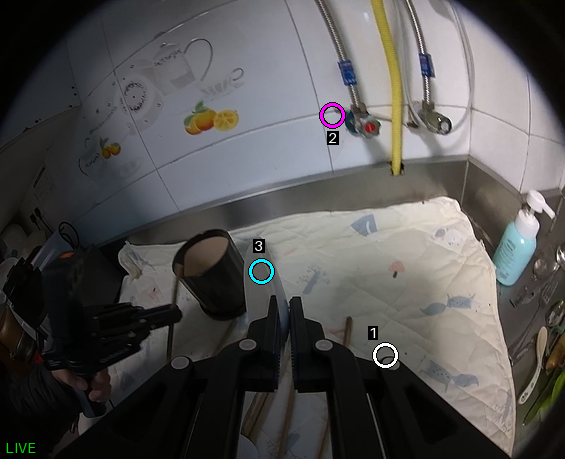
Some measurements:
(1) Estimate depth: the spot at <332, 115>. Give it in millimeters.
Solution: 307 mm.
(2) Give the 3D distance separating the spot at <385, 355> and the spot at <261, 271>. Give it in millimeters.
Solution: 204 mm.
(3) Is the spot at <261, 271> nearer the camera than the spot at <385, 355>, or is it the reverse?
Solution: The spot at <261, 271>.
